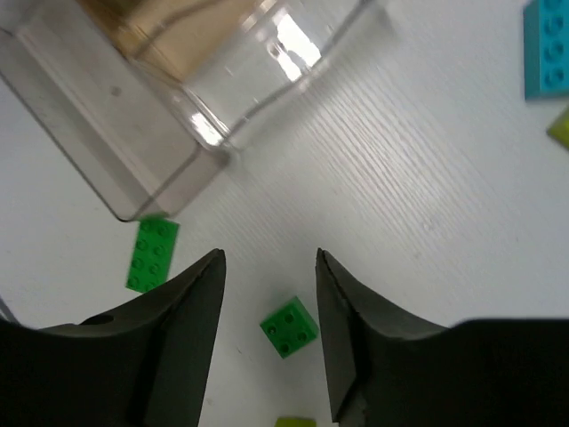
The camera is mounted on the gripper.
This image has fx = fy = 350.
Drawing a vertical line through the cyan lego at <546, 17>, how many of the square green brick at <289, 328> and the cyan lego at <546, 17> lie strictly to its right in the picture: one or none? None.
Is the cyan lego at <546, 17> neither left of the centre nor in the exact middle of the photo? Yes.
